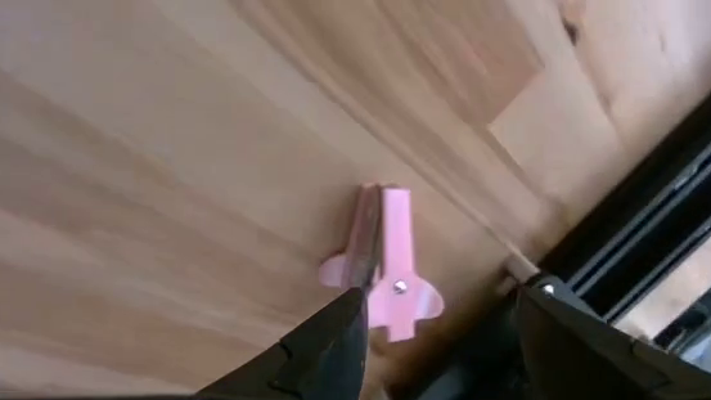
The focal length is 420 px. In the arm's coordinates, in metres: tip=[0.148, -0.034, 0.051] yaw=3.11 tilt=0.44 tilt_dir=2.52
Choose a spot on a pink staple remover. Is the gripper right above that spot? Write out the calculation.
Pink staple remover: pixel (388, 265)
Where the gripper would land: (389, 210)
Error right in the picture ≈ -0.004 m
Error up in the picture ≈ -0.016 m
Picture right, in the arm's axes = (cos(yaw), sin(yaw)) = (cos(3.11), sin(3.11)) = (-1.000, 0.032)
Picture up, in the arm's axes = (-sin(yaw), cos(yaw)) = (-0.032, -1.000)
Move = error right × picture right + error up × picture up = -0.004 × (-1.000, 0.032) + (-0.016) × (-0.032, -1.000) = (0.005, 0.016) m
New position = tip + move = (0.148, -0.034) + (0.005, 0.016) = (0.153, -0.018) m
Distance to move = √(0.005² + 0.016²) = 0.017 m
Lined up (within 0.02 m)? 0.017 < 0.02, so yes
